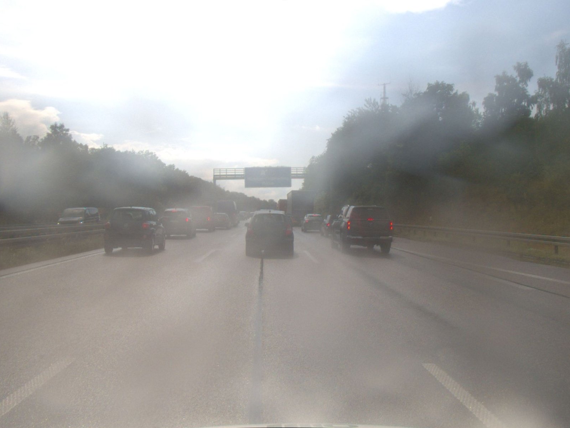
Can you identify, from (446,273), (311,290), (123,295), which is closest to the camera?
(123,295)

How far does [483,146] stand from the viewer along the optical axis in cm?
6310

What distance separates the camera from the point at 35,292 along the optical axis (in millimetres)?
10805

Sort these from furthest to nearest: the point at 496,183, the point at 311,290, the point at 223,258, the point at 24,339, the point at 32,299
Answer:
the point at 496,183 > the point at 223,258 > the point at 311,290 > the point at 32,299 > the point at 24,339

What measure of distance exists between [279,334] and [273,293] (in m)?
3.80

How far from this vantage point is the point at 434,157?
183ft

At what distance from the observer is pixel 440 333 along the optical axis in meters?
7.37

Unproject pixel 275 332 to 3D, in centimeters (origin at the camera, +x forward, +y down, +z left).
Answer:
(729, 142, 12)

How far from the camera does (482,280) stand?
44.7 ft

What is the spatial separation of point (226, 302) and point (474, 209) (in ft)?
126

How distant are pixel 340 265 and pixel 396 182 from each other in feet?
144

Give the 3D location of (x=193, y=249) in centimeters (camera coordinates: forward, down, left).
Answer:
(2384, 141, 379)

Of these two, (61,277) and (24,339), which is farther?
(61,277)

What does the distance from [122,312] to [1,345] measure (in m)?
2.25

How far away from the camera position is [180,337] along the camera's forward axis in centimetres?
705

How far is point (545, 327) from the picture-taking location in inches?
312

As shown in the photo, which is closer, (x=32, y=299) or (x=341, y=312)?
(x=341, y=312)

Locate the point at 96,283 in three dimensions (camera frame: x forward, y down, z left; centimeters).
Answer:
(1241, 142, 407)

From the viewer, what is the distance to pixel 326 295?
10.7m

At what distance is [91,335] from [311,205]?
5904 centimetres

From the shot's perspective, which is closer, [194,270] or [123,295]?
[123,295]

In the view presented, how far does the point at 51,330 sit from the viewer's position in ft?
24.0

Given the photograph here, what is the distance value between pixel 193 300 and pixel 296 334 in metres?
3.30
